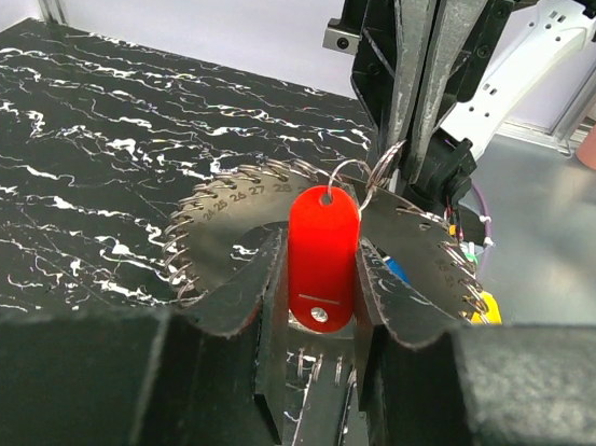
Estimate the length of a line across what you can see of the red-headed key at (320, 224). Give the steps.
Physical size ~ 2.2 cm
Edges: (289, 215), (359, 236)
Apparent size = sqrt((359 - 289)**2 + (236 - 215)**2) = 73 px
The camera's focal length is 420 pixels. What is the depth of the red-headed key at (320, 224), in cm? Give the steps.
Distance from the camera = focal length * physical size / apparent size = 420 * 2.2 / 73 = 12.7 cm
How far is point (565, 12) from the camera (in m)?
0.451
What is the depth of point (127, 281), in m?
0.464
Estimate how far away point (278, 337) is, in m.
0.094
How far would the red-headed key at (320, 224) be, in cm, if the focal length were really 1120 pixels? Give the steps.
Distance from the camera = focal length * physical size / apparent size = 1120 * 2.2 / 73 = 33.8 cm
